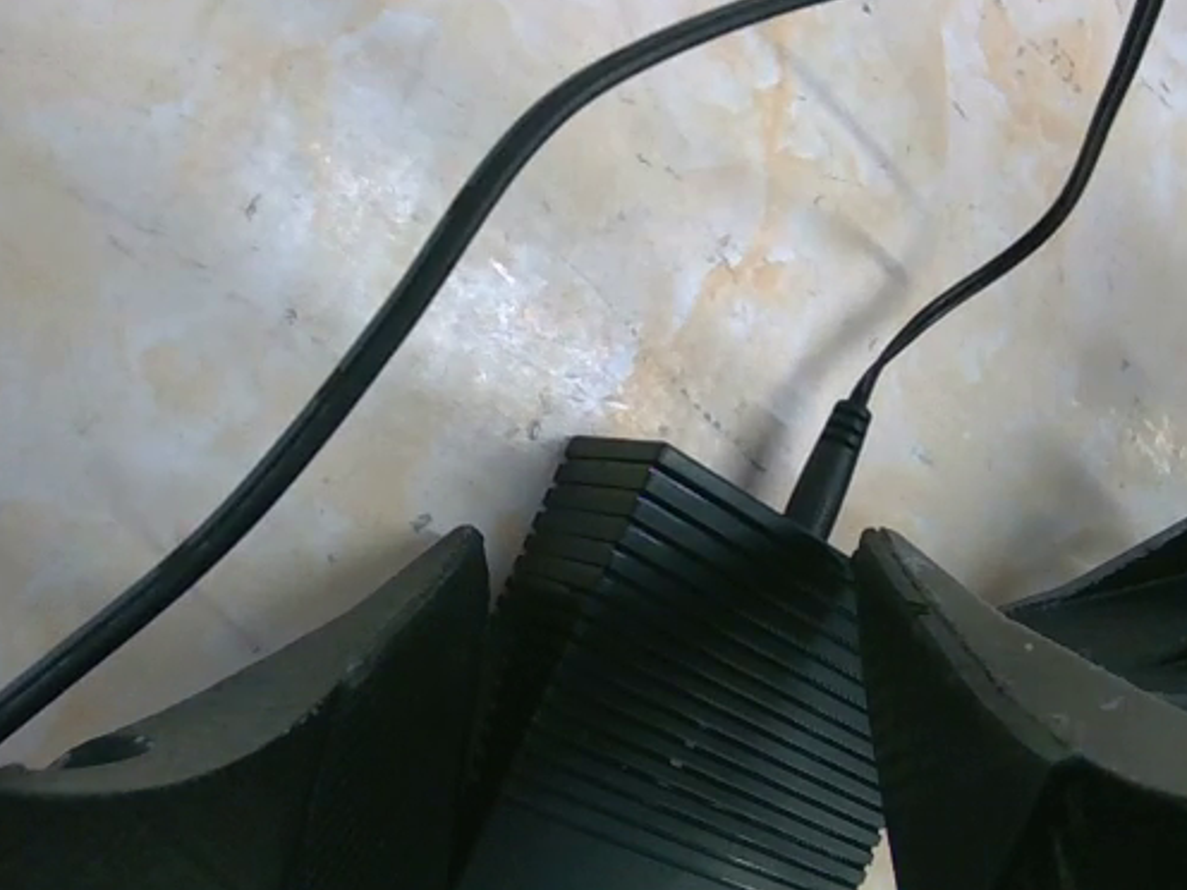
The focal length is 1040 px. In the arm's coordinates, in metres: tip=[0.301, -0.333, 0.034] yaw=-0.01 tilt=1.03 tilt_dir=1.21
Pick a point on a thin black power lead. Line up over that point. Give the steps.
Thin black power lead: pixel (154, 592)
Where the gripper would land: (675, 557)
Offset right in the picture ≈ -0.066 m
Offset up in the picture ≈ -0.004 m
Picture right, in the arm's axes = (cos(yaw), sin(yaw)) = (cos(-0.01), sin(-0.01)) = (1.000, -0.010)
Picture up, in the arm's axes = (-sin(yaw), cos(yaw)) = (0.010, 1.000)
Move = offset right × picture right + offset up × picture up = -0.066 × (1.000, -0.010) + (-0.004) × (0.010, 1.000) = (-0.066, -0.003) m
Target = tip + move = (0.301, -0.333) + (-0.066, -0.003) = (0.235, -0.336) m
Length of the move = √((-0.066)² + (-0.003)²) = 0.066 m
Lined up to begin with (within 0.02 m)? 0.066 ≥ 0.02, so no
